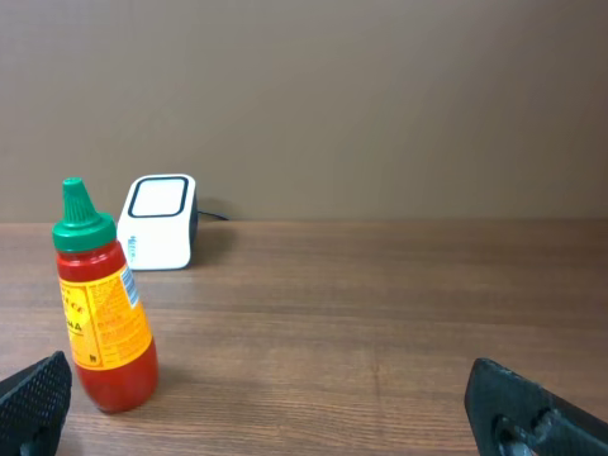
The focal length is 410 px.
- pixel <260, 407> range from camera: 31.9 cm
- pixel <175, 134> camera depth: 58.8 cm
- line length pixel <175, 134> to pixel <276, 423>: 43.3 cm
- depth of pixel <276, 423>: 30.6 cm
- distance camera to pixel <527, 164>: 61.0 cm
